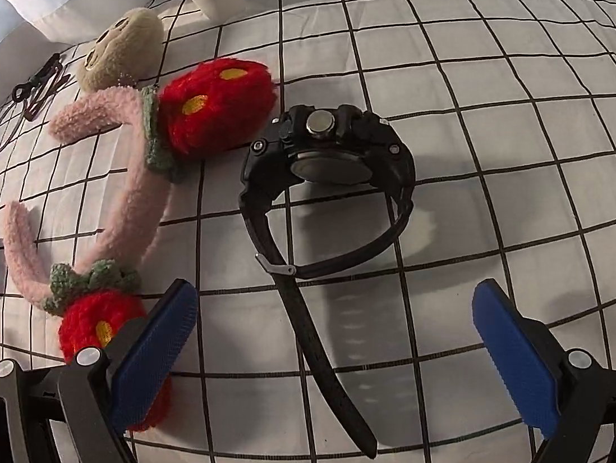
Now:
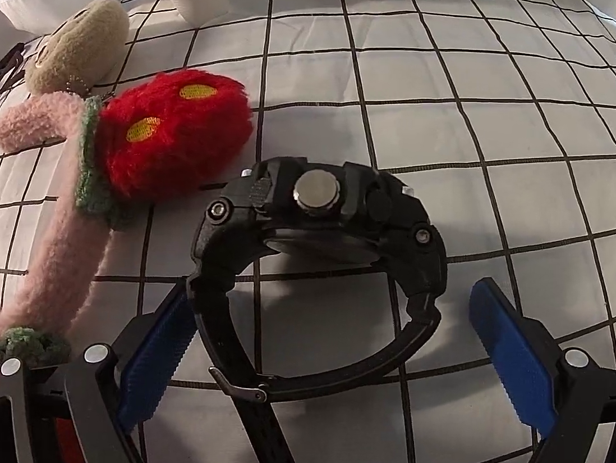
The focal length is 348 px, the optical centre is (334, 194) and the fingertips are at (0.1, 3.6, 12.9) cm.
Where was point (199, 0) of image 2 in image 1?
[220, 1]
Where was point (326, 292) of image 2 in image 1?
[339, 209]
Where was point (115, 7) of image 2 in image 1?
[150, 14]
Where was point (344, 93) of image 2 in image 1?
[346, 65]
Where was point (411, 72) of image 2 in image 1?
[399, 43]
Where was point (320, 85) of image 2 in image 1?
[326, 61]
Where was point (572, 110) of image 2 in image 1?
[541, 61]
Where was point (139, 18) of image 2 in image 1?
[169, 21]
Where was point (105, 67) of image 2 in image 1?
[147, 64]
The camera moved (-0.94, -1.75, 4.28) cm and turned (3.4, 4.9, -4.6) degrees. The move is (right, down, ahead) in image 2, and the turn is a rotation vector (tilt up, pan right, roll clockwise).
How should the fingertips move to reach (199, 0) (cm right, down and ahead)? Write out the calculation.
In image 1: (220, 1)
Lens distortion: too large to triangulate
Depth by eye ≈ 17.2 cm
Right of the camera ≈ -8.1 cm
Down from the camera ≈ -11.6 cm
From the fingertips = (right, down, depth) − fingertips = (-8.1, -11.6, 17.2) − (0.1, 3.6, 12.9) = (-8.2, -15.2, 4.3) cm
Between the fingers? no
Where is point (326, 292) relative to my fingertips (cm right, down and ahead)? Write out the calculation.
In image 1: (339, 209)
Lens distortion: small
Corrected for the turn = (339, 209) rotated by (-3.4, -4.9, 4.6) degrees = (307, 229)
Parallax in y = 229 − 292 = -63 px
Pixels from centre = 229 − 194 = 35 px
Depth = (focal length × move down − pixels from centre × move ahead) ÷ parallax = (348 × (-1.75) − 35 × 4.28) ÷ (-63) = (-609 − 149.8) ÷ (-63) = -758.8 ÷ (-63) = 12.0 cm
Right of the camera = (x − centre x) × depth ÷ focal length = (326 − 334) × 12.0 ÷ 348 = -0.3 cm
Down from the camera = (y − centre y) × depth ÷ focal length = (292 − 194) × 12.0 ÷ 348 = 3.4 cm
From the fingertips = (right, down, depth) − fingertips = (-0.3, 3.4, 12.0) − (0.1, 3.6, 12.9) = (-0.4, -0.2, -0.9) cm
Between the fingers? yes
